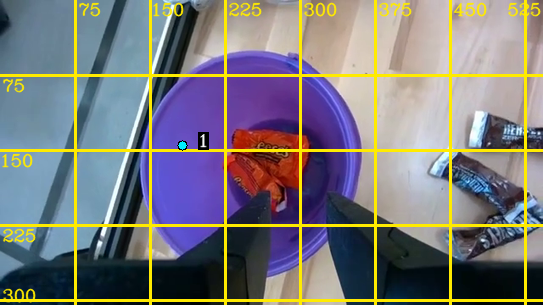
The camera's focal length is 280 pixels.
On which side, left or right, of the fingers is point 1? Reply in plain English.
With respect to the fingers, point 1 is located on the left.

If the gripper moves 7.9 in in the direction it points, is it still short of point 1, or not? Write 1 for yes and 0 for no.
0

